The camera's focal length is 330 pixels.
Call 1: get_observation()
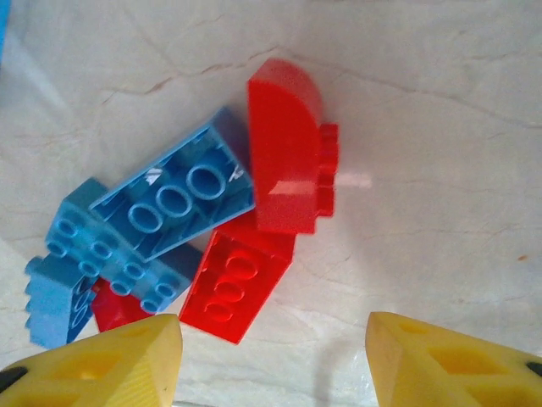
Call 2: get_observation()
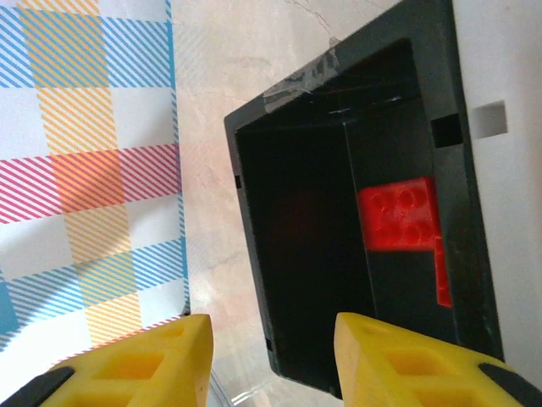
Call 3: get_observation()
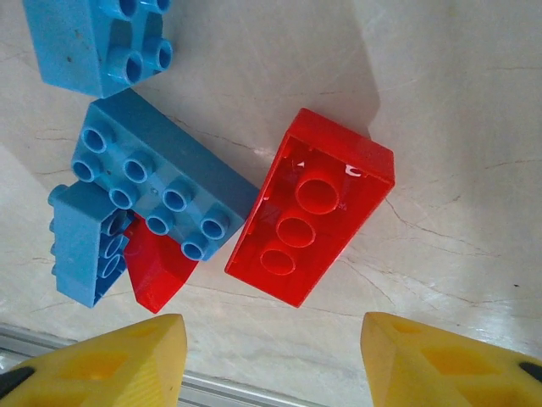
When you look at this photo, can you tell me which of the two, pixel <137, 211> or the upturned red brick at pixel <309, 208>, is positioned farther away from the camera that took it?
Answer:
pixel <137, 211>
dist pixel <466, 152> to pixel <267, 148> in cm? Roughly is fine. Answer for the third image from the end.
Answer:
7 cm
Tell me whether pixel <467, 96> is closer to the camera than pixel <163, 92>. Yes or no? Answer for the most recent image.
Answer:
yes
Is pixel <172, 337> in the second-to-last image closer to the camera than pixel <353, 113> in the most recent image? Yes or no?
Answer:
yes
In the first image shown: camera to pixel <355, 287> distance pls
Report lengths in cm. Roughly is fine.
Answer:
16 cm
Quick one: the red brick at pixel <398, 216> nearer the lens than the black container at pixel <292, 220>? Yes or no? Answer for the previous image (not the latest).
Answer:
yes
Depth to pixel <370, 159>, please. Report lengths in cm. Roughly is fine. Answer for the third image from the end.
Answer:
12 cm
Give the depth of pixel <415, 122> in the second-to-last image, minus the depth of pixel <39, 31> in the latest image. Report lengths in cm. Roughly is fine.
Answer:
8 cm
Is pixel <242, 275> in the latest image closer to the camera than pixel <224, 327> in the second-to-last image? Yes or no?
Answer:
yes
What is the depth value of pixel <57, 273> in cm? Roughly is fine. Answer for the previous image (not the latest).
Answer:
51 cm
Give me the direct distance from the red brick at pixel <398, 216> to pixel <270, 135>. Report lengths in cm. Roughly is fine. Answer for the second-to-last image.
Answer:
8 cm
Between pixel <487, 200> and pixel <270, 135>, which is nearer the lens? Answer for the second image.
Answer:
pixel <487, 200>
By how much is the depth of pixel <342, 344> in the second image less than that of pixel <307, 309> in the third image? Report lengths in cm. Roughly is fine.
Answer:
8 cm
